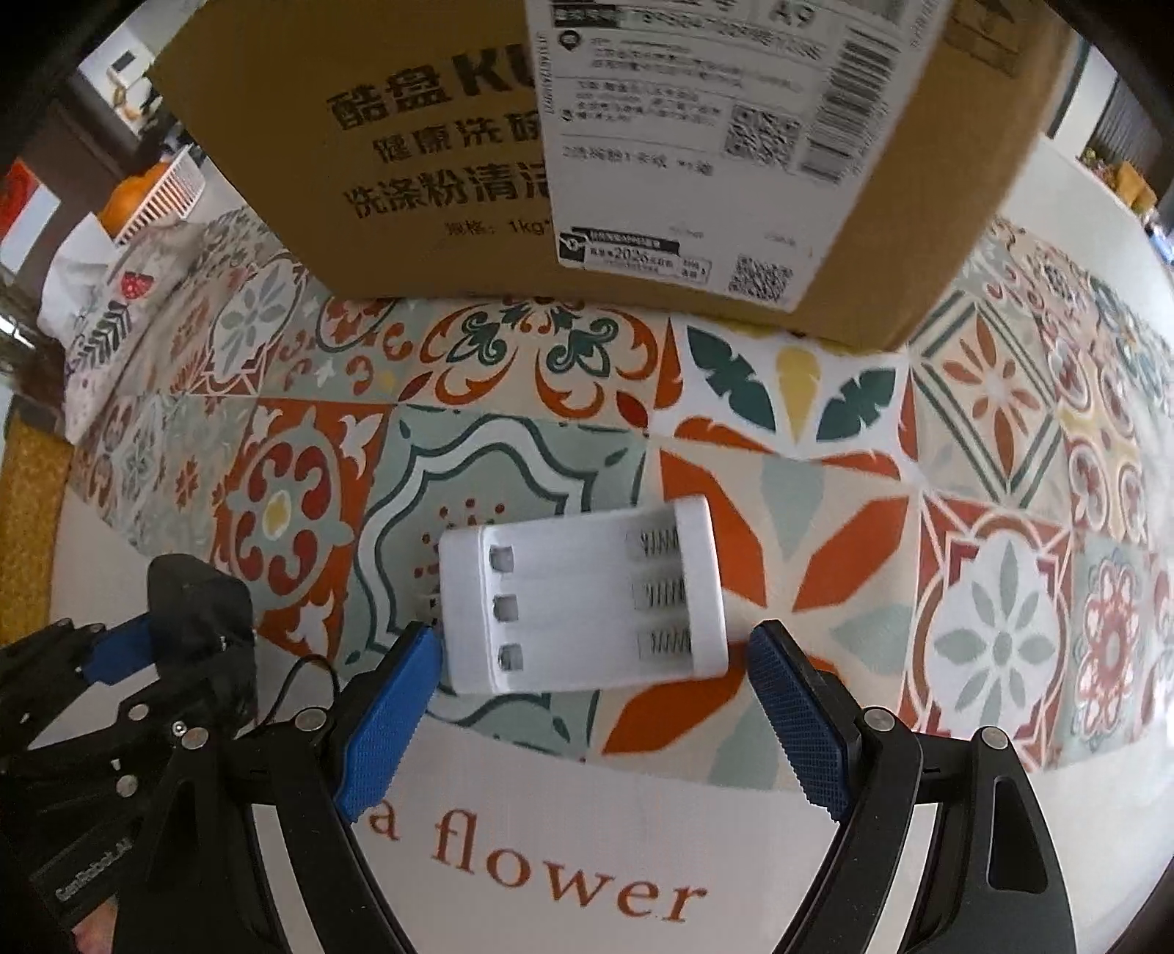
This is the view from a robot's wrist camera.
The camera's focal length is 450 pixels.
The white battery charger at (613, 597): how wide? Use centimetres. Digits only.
4.7
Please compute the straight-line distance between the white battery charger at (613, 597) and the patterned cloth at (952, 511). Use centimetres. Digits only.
11.6
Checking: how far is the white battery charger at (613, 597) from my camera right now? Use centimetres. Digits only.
11.8
